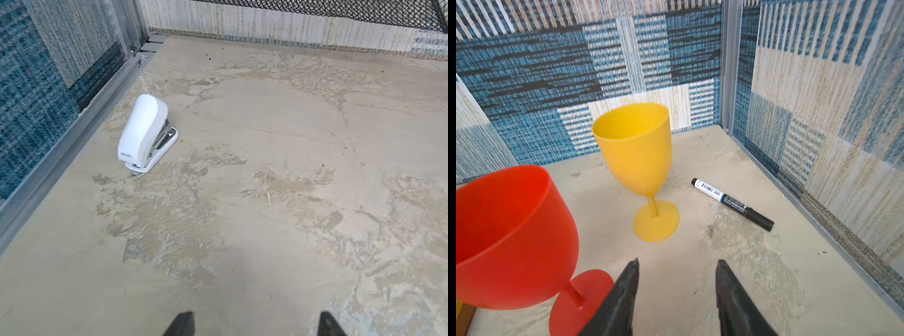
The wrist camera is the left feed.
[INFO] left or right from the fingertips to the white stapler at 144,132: left
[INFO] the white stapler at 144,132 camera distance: 21.9 centimeters
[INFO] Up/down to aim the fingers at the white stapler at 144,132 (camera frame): up
